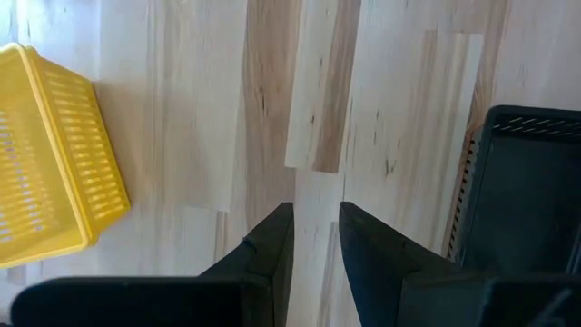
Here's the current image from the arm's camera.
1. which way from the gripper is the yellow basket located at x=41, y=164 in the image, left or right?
left
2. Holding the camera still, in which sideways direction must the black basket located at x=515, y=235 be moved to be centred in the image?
left
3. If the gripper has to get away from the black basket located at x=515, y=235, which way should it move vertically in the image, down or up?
up
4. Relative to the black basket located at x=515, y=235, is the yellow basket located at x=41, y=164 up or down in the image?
up
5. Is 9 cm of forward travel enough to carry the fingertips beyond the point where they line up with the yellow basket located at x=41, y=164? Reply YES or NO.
NO
